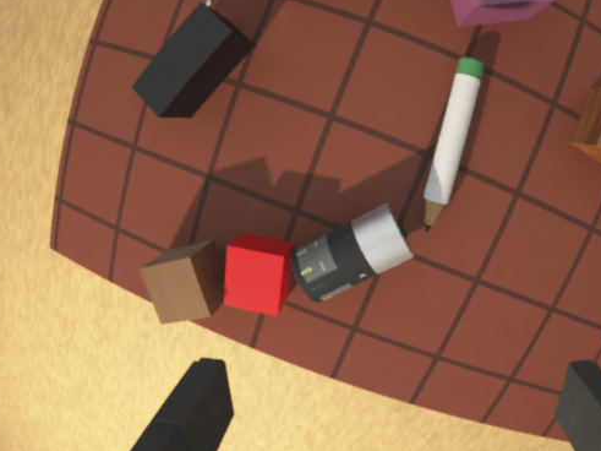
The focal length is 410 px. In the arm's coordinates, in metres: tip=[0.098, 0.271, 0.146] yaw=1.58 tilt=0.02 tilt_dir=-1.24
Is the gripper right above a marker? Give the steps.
Marker: pixel (452, 137)
Going straight down, the gripper lands at: (391, 263)
Error right in the picture ≈ 0.030 m
Error up in the picture ≈ 0.076 m
Picture right, in the arm's axes = (cos(yaw), sin(yaw)) = (cos(1.58), sin(1.58)) = (-0.009, 1.000)
Picture up, in the arm's axes = (-sin(yaw), cos(yaw)) = (-1.000, -0.009)
Move = error right * picture right + error up * picture up = 0.030 * (-0.009, 1.000) + 0.076 * (-1.000, -0.009) = (-0.076, 0.029) m
Goal = tip + move = (0.098, 0.271) + (-0.076, 0.029) = (0.022, 0.300) m
Distance to move = sqrt((-0.076)^2 + 0.029^2) = 0.081 m
Lined up (within 0.02 m)? 0.081 >= 0.02, so no
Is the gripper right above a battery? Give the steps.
Battery: pixel (351, 254)
Going straight down, the gripper lands at: (391, 263)
Error right in the picture ≈ -0.022 m
Error up in the picture ≈ 0.015 m
Picture right, in the arm's axes = (cos(yaw), sin(yaw)) = (cos(1.58), sin(1.58)) = (-0.009, 1.000)
Picture up, in the arm's axes = (-sin(yaw), cos(yaw)) = (-1.000, -0.009)
Move = error right * picture right + error up * picture up = -0.022 * (-0.009, 1.000) + 0.015 * (-1.000, -0.009) = (-0.015, -0.022) m
Goal = tip + move = (0.098, 0.271) + (-0.015, -0.022) = (0.083, 0.249) m
Distance to move = sqrt((-0.015)^2 + (-0.022)^2) = 0.027 m
Lined up (within 0.02 m)? 0.027 >= 0.02, so no
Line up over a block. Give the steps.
Block: pixel (257, 273)
Going straight down, the gripper lands at: (391, 263)
Error right in the picture ≈ -0.075 m
Error up in the picture ≈ 0.001 m
Picture right, in the arm's axes = (cos(yaw), sin(yaw)) = (cos(1.58), sin(1.58)) = (-0.009, 1.000)
Picture up, in the arm's axes = (-sin(yaw), cos(yaw)) = (-1.000, -0.009)
Move = error right * picture right + error up * picture up = -0.075 * (-0.009, 1.000) + 0.001 * (-1.000, -0.009) = (0.000, -0.075) m
Goal = tip + move = (0.098, 0.271) + (0.000, -0.075) = (0.098, 0.196) m
Distance to move = sqrt(0.000^2 + (-0.075)^2) = 0.075 m
Lined up before the move (within 0.02 m)? 0.075 >= 0.02, so no
